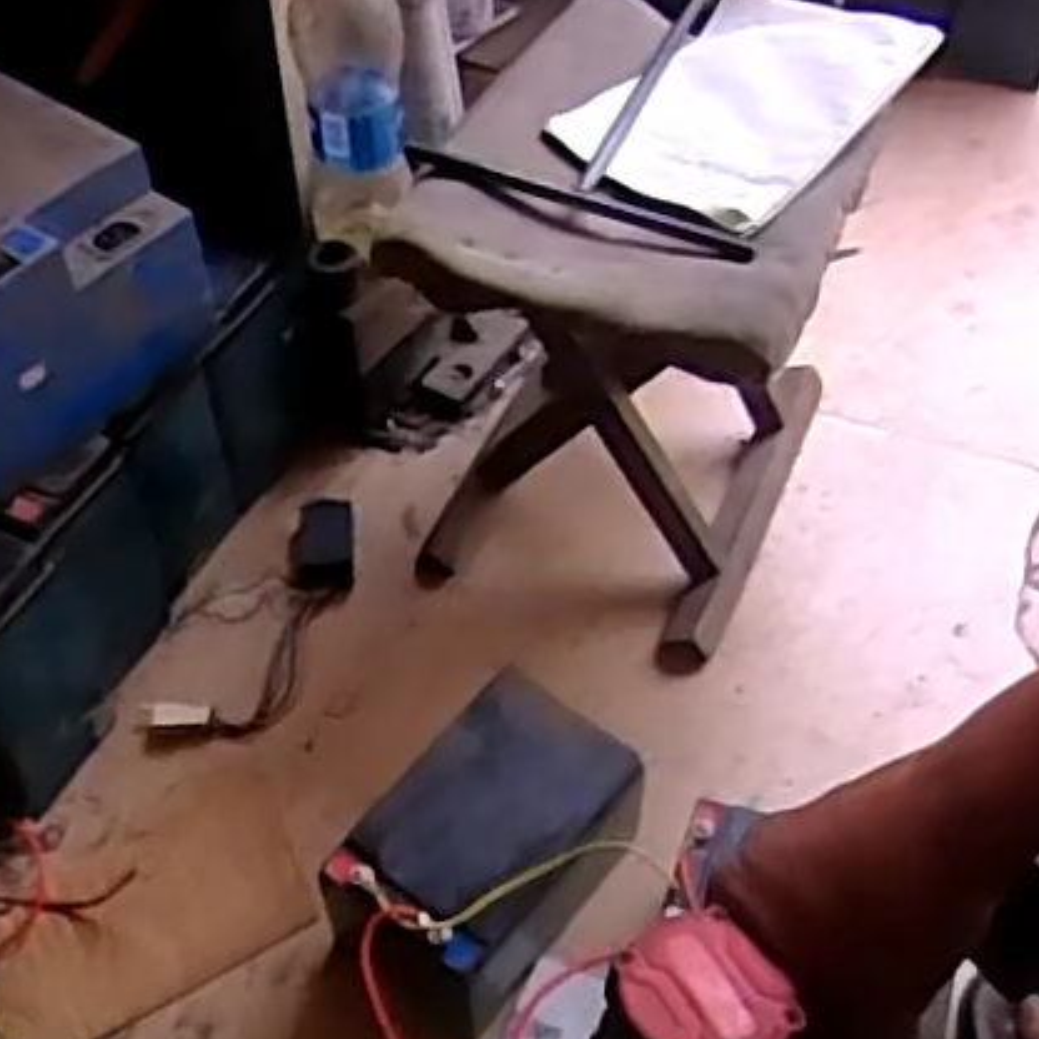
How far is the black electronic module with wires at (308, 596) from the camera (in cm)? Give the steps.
Endpoints: (349, 499), (157, 746)
True size ≈ 19.7 cm
Size in the image = √((349 - 157)² + (746 - 499)²) = 313 px
Focal length ≈ 1420 px
Distance from the camera = focal length · true size / size in the image = 1420 · 19.7 / 313 = 89.4 cm
